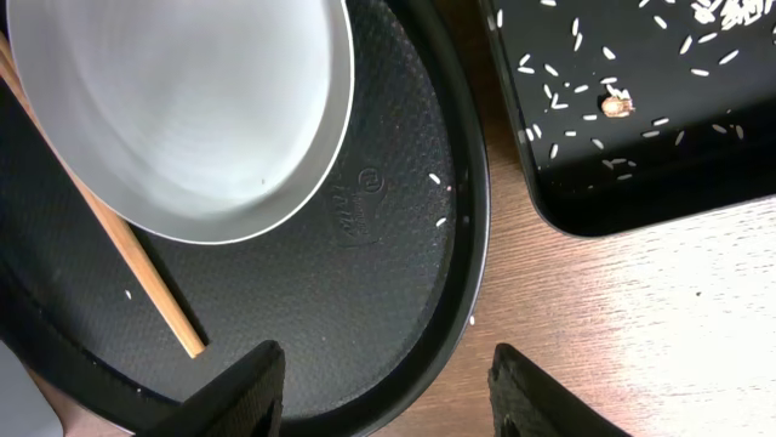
Q: Looking at this frame, how far are the fingertips from the shallow black tray at (x=707, y=174) (centimeters)? Tell me briefly.
A: It's 17.3 centimetres.
